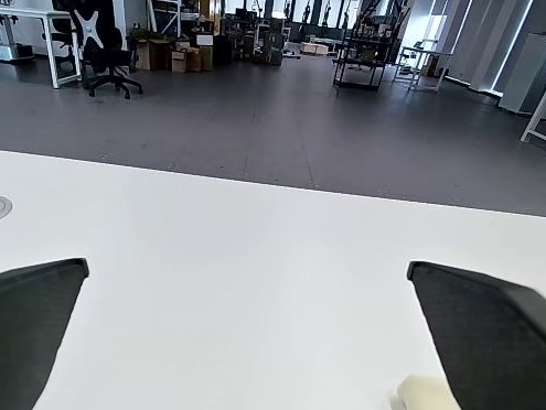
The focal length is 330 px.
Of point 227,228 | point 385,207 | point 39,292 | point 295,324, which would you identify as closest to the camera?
point 39,292

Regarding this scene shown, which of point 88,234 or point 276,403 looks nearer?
point 276,403

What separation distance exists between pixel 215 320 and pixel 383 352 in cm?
11.0

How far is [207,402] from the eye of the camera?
160mm

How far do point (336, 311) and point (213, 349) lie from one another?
9.5 centimetres

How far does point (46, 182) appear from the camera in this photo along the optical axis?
13.42 inches

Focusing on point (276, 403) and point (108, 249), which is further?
point (108, 249)

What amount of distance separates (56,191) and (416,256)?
358mm

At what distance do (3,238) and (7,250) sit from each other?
0.020m

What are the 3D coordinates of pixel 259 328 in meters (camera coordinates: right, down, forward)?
(-0.009, 0.081, 0.211)

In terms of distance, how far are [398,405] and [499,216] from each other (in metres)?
0.342

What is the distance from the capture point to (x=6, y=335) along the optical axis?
0.190 ft

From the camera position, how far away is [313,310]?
0.771 ft

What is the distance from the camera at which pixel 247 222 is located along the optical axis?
330mm

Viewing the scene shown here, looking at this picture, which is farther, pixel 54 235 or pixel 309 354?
pixel 54 235

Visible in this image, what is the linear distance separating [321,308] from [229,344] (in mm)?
75

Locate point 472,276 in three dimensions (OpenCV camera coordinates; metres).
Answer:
(0.045, 0.016, 0.077)

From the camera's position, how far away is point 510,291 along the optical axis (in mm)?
67

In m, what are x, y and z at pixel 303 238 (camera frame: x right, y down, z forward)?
(0.029, 0.032, 0.320)

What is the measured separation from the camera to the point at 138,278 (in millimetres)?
235

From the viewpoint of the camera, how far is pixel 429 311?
0.305 feet

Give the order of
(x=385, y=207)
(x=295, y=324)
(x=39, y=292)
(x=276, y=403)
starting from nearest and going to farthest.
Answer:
1. (x=39, y=292)
2. (x=276, y=403)
3. (x=295, y=324)
4. (x=385, y=207)

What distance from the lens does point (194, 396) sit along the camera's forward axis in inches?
6.39
